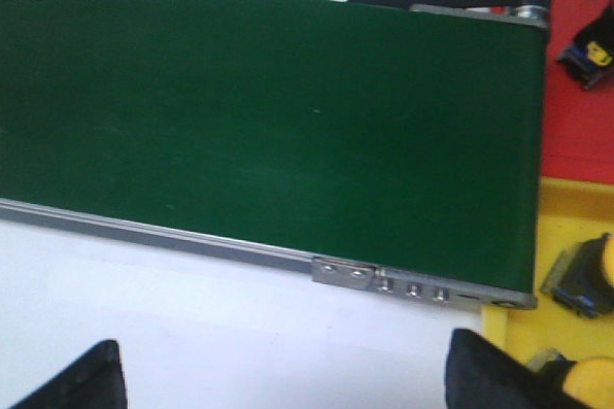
(1) Is the end effector positioned to the left of the yellow button seen at (x=589, y=380)?
Solution: Yes
(2) Are the fingertips left or right of the yellow tray seen at (x=576, y=210) from this viewpoint?
Solution: left
(3) On the screen, to get to the yellow tray seen at (x=576, y=210), which vertical direction does the yellow button seen at (x=589, y=380) need to take?
Solution: up
